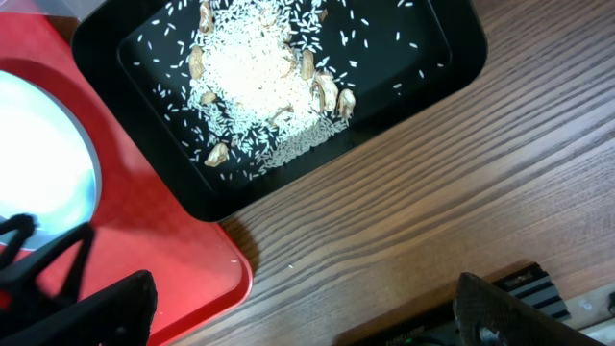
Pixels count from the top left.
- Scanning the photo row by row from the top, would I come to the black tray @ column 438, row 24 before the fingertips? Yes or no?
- Yes
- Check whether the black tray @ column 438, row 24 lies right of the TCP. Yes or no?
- Yes
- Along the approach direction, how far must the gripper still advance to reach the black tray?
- About 200 mm
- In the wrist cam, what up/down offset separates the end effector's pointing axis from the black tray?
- 76 mm up
